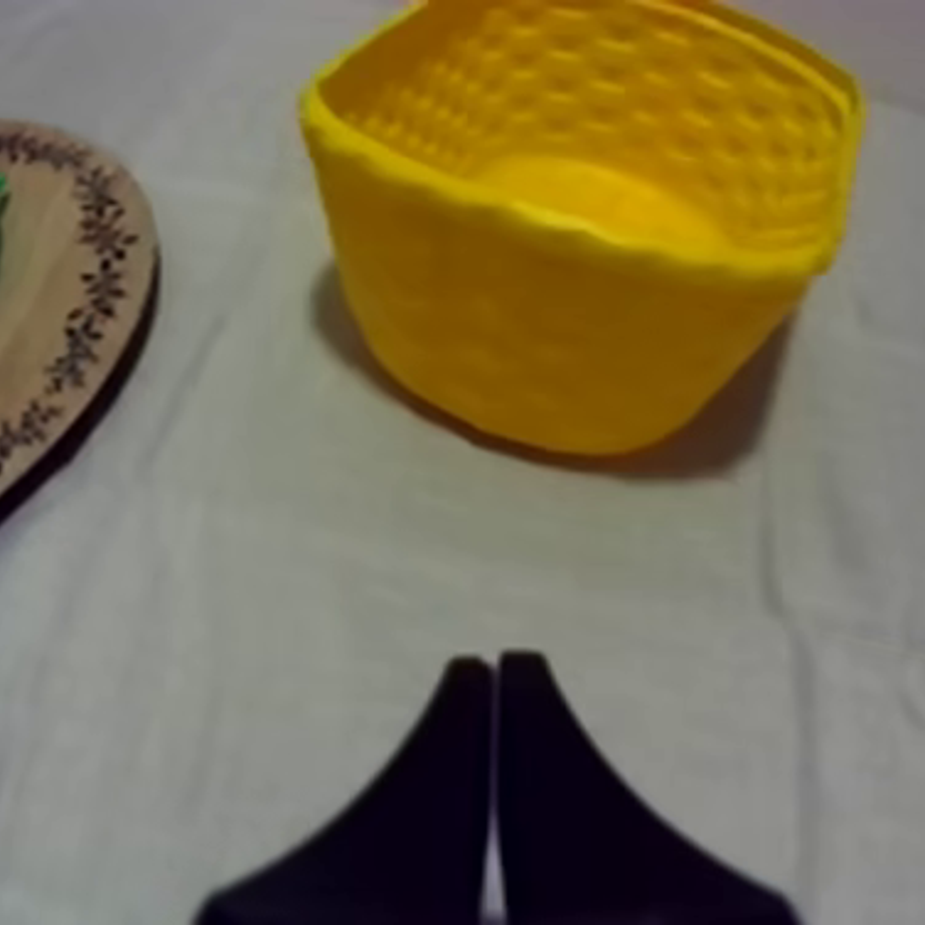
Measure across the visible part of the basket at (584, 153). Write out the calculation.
True size ≈ 16.4 cm
Edges: (330, 227), (840, 227)
Apparent size = 840 - 330 = 510 px
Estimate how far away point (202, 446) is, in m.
0.321
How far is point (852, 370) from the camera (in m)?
0.401
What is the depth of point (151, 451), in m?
0.315
